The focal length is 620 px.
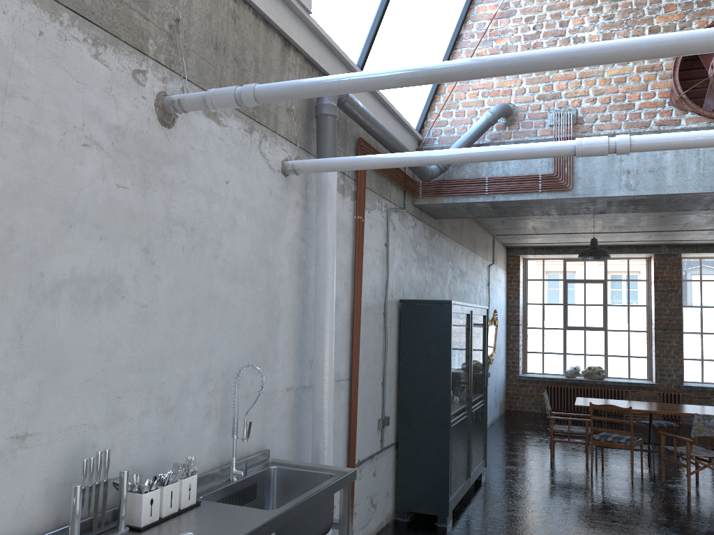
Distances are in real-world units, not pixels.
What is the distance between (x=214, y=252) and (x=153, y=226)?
0.52m

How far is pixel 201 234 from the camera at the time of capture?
132 inches

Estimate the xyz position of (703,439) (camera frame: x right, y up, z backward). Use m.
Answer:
(6.49, -3.22, -11.59)

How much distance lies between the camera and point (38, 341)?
237 cm

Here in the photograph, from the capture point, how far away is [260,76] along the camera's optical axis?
13.0 ft

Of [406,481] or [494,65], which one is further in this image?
[406,481]

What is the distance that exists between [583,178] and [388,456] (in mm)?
3566

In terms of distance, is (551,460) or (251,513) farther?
(551,460)

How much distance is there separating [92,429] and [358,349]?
9.98 feet

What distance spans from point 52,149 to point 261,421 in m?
2.18

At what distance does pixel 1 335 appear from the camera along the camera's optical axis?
2.22m

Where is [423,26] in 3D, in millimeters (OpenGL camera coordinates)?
(695, 2522, -6455)

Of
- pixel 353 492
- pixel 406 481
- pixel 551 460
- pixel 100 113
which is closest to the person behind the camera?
pixel 100 113

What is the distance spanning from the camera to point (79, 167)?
2.56 metres

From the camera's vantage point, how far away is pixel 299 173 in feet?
13.8

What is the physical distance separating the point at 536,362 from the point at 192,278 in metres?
13.3

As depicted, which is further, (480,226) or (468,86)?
(480,226)

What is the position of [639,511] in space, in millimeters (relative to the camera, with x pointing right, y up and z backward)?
(3170, -2747, -6949)

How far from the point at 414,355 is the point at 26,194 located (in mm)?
4740

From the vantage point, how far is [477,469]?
7876 millimetres

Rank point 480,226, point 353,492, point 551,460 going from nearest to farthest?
point 353,492 < point 551,460 < point 480,226

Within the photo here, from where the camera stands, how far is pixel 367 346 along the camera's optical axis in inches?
228

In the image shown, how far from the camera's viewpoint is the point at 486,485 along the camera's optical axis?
7.89 m
